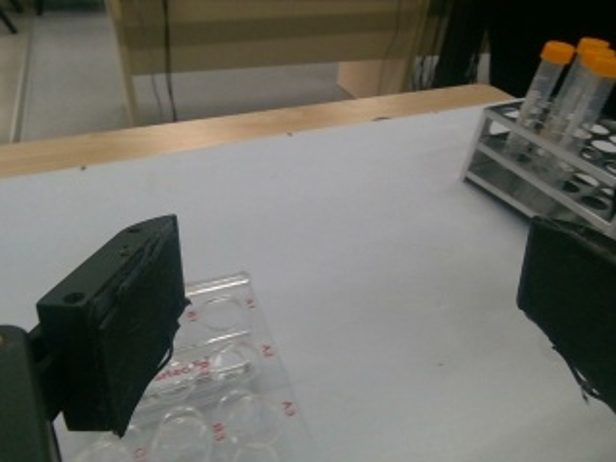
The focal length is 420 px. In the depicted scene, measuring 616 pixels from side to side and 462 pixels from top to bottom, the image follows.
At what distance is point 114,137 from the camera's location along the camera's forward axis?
17.71 inches

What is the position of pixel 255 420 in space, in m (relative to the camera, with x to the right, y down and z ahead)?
(-0.018, 0.064, 0.142)

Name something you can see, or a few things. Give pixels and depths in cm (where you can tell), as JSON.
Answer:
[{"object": "clear rack", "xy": [218, 380]}, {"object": "metal rack", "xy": [524, 178], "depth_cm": 33.6}]

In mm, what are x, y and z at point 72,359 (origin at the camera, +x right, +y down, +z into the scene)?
(-36, 20, 64)

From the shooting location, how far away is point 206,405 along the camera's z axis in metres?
0.14

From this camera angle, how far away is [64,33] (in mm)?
2824

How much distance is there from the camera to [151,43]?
137.7 cm

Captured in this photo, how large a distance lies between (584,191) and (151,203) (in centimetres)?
33.8

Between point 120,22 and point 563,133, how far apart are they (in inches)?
55.38

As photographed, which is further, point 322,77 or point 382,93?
point 322,77

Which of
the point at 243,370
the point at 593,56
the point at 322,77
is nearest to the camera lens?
the point at 243,370

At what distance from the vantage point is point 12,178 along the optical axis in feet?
1.13

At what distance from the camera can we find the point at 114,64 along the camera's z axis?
7.997ft

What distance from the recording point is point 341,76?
2.35 metres

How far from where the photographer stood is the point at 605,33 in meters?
1.04

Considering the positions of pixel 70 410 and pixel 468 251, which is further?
pixel 468 251

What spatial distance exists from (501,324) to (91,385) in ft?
0.85

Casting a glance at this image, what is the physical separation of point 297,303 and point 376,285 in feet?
0.19
